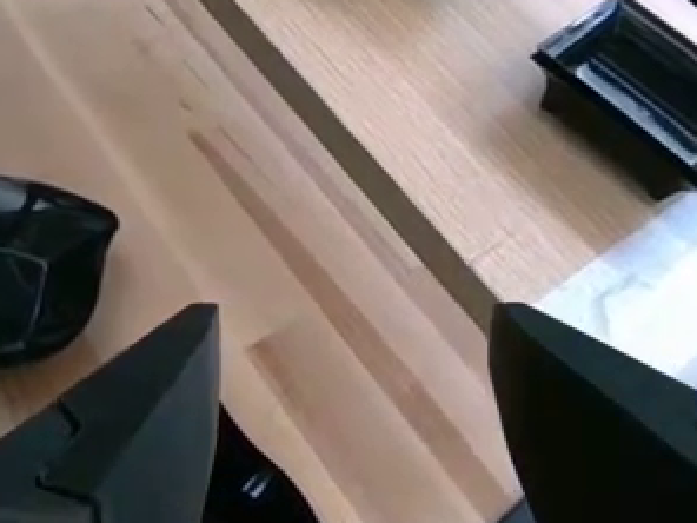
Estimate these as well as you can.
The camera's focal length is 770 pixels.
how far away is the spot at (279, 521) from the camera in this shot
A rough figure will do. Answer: The camera depth at the spot at (279, 521) is 26 cm.
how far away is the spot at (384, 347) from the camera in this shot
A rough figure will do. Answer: The camera depth at the spot at (384, 347) is 34 cm.
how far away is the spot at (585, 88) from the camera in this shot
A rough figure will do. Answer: The camera depth at the spot at (585, 88) is 22 cm.
